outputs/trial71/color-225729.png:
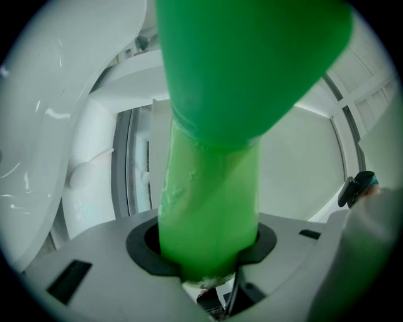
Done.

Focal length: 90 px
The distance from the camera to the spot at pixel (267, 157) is 31.1 cm.
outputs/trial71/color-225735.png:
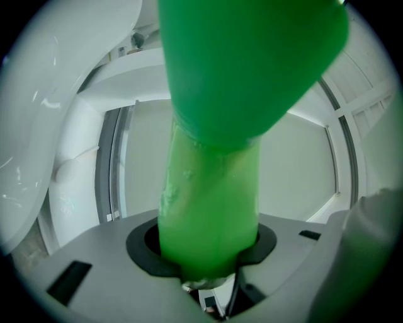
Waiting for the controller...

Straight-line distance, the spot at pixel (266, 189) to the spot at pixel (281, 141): 22.4 cm.
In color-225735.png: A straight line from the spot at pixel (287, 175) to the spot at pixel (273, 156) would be 10.9 cm long.
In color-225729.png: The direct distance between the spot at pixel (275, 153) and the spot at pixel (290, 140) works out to 11.7 cm.
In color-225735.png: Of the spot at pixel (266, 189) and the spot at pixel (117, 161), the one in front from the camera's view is the spot at pixel (266, 189).
